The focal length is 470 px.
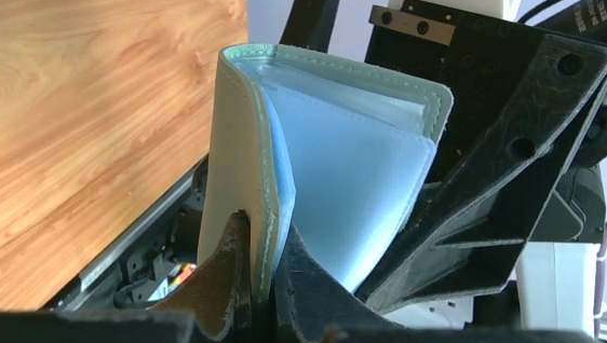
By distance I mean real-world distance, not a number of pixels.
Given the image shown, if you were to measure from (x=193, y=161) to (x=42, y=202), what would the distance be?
9.52 inches

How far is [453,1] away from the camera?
0.21 metres

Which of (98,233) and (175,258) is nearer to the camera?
(98,233)

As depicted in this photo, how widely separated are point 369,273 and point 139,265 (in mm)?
373

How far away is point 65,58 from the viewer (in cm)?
33.8

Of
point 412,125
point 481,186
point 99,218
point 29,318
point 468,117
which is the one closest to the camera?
point 29,318

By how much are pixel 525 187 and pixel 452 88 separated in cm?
4.9

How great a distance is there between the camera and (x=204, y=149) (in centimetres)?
59.6

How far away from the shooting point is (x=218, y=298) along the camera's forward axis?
0.08m

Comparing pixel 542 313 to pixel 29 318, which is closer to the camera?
pixel 29 318

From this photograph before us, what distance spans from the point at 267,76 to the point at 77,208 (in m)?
0.30

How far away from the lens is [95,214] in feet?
1.31

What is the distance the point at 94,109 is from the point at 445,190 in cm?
31.5

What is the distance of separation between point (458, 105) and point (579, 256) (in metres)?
0.22

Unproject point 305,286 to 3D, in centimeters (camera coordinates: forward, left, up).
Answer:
(9.0, 0.0, -2.2)

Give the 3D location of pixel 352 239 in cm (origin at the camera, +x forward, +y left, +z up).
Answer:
(14.1, -1.4, -2.1)

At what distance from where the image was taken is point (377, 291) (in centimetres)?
15.3

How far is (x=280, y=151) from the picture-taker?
0.11m

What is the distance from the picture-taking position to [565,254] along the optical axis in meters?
0.35

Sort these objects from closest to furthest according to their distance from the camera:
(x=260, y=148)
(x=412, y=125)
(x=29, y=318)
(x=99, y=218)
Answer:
(x=29, y=318)
(x=260, y=148)
(x=412, y=125)
(x=99, y=218)

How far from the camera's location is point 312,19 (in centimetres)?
22.6

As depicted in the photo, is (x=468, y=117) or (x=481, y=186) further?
(x=468, y=117)

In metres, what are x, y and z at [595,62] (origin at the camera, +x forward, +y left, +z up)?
(0.161, -0.097, 0.037)
